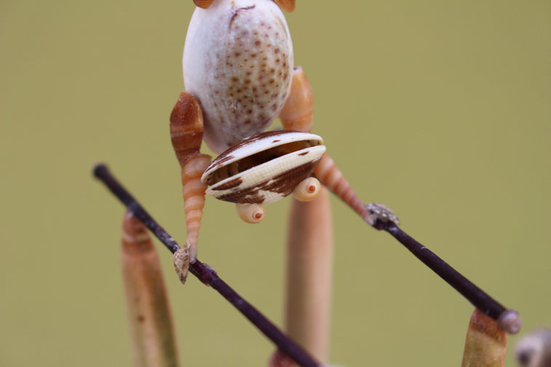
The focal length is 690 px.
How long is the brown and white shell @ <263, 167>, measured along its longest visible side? 2.1 cm
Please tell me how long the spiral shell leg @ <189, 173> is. 3.4 cm
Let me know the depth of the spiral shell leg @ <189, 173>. 12.2 cm
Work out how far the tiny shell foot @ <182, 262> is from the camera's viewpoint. 11.7 cm
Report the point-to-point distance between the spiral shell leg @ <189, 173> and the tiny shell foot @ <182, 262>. 1.6 cm
